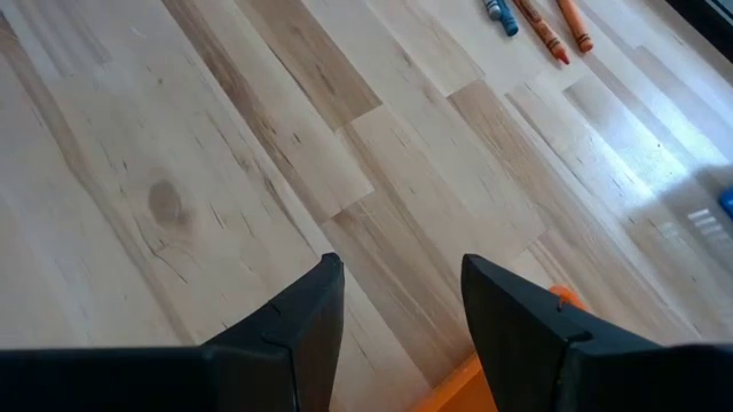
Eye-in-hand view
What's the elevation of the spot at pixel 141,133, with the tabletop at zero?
0.0 cm.
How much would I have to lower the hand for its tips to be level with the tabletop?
11.3 cm.
